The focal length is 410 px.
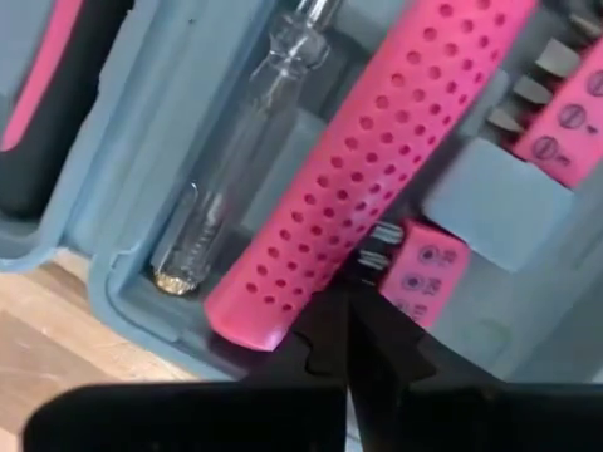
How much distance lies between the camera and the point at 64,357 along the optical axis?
106 mm

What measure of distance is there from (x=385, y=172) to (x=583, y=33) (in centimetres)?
4.8

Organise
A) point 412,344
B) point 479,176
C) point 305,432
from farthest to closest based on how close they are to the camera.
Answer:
1. point 479,176
2. point 412,344
3. point 305,432

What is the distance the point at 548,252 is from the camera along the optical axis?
3.74 inches

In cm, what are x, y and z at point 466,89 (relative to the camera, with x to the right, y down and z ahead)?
(3.1, -2.6, 7.7)

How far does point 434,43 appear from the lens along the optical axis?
7.4cm

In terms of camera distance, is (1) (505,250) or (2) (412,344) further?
(1) (505,250)

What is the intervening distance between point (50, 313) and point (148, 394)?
8.3cm

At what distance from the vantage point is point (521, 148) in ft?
0.28

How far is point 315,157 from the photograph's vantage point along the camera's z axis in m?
0.08

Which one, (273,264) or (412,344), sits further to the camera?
(273,264)

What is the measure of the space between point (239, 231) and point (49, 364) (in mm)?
63

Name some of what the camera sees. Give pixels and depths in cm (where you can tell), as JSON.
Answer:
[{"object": "pink bit holder", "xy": [588, 89], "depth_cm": 8.0}, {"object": "smaller pink bit block", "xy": [423, 278], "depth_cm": 9.3}, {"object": "pink perforated handle", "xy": [348, 165], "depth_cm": 8.2}, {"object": "clear-bodied screwdriver-like tester", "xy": [244, 151]}]

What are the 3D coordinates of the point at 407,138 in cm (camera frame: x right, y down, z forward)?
(2.1, -1.7, 7.9)

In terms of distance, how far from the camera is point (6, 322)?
10.2 centimetres

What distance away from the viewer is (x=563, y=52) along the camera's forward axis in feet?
0.26

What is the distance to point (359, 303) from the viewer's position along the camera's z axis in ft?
0.27

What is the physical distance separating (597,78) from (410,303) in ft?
0.20
